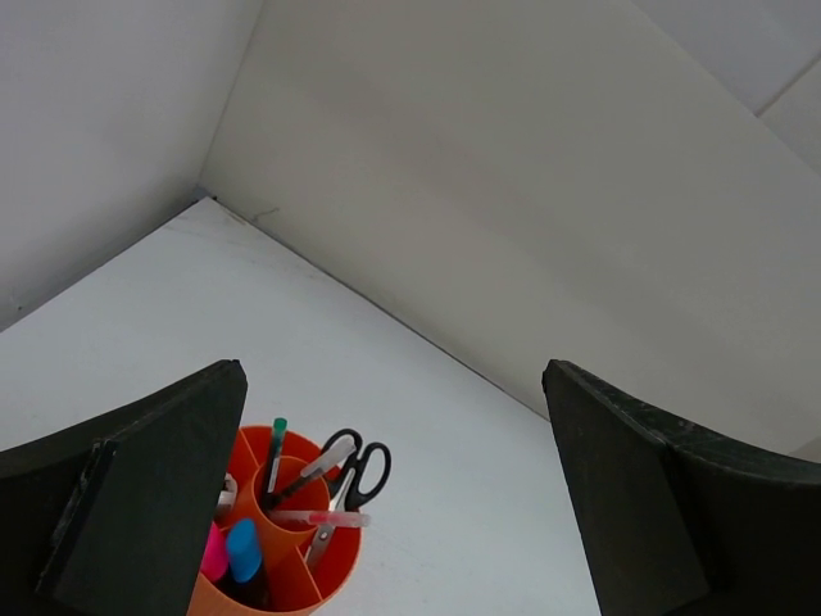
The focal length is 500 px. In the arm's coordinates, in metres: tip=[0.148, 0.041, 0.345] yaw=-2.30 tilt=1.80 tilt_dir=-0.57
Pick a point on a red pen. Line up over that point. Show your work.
Red pen: at (309, 520)
Going straight down, the gripper lands: below the image
Gap right in the image ≈ 0.070 m
Gap up in the image ≈ 0.097 m
Image right, in the arm's axes = (cos(yaw), sin(yaw)) = (cos(-2.30), sin(-2.30)) = (-0.666, -0.746)
Image up, in the arm's axes = (-sin(yaw), cos(yaw)) = (0.746, -0.666)
Move = gap right * image right + gap up * image up = 0.070 * (-0.666, -0.746) + 0.097 * (0.746, -0.666) = (0.026, -0.117) m
Target = tip + move = (0.148, 0.041) + (0.026, -0.117) = (0.174, -0.076) m
Distance to move = sqrt(0.026^2 + (-0.117)^2) = 0.120 m
Lined up to begin with (within 0.02 m)? 0.120 >= 0.02, so no
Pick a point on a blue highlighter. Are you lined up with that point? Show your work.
Blue highlighter: at (245, 565)
Going straight down, the gripper lands: below the image
Gap right in the image ≈ 0.039 m
Gap up in the image ≈ 0.063 m
Image right, in the arm's axes = (cos(yaw), sin(yaw)) = (cos(-2.30), sin(-2.30)) = (-0.666, -0.746)
Image up, in the arm's axes = (-sin(yaw), cos(yaw)) = (0.746, -0.666)
Move = gap right * image right + gap up * image up = 0.039 * (-0.666, -0.746) + 0.063 * (0.746, -0.666) = (0.021, -0.071) m
Target = tip + move = (0.148, 0.041) + (0.021, -0.071) = (0.169, -0.030) m
Distance to move = sqrt(0.021^2 + (-0.071)^2) = 0.074 m
Lined up (within 0.02 m)? 0.074 >= 0.02, so no
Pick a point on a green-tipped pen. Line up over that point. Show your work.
Green-tipped pen: at (276, 449)
Going straight down, the gripper lands: below the image
Gap right in the image ≈ 0.029 m
Gap up in the image ≈ 0.130 m
Image right, in the arm's axes = (cos(yaw), sin(yaw)) = (cos(-2.30), sin(-2.30)) = (-0.666, -0.746)
Image up, in the arm's axes = (-sin(yaw), cos(yaw)) = (0.746, -0.666)
Move = gap right * image right + gap up * image up = 0.029 * (-0.666, -0.746) + 0.130 * (0.746, -0.666) = (0.078, -0.108) m
Target = tip + move = (0.148, 0.041) + (0.078, -0.108) = (0.226, -0.067) m
Distance to move = sqrt(0.078^2 + (-0.108)^2) = 0.133 m
Lined up to begin with (within 0.02 m)? 0.133 >= 0.02, so no
